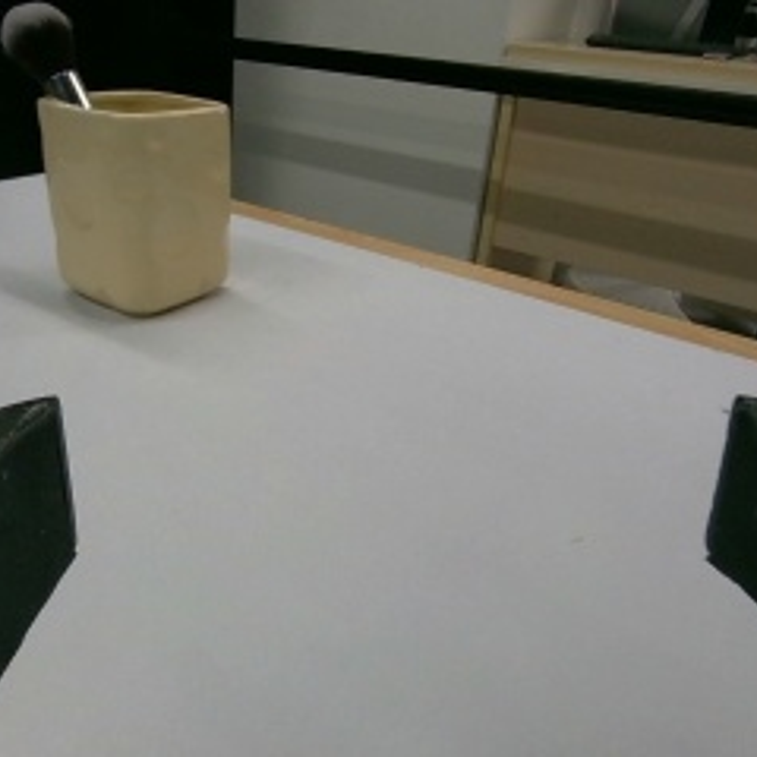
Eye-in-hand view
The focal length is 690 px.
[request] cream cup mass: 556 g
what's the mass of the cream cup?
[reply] The cream cup has a mass of 556 g.
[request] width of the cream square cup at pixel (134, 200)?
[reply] approx. 9.7 centimetres
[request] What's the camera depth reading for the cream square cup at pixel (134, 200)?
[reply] approx. 35.4 centimetres
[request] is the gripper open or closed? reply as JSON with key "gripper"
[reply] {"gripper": "open"}
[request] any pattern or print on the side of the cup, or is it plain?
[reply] The side of the cup is plain, with no print and a slightly uneven, glossy surface.
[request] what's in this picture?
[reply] A cream squarish cup holding a dark-bristled brush stands on a white tabletop, with two dark gripper fingers at the left and right edges.
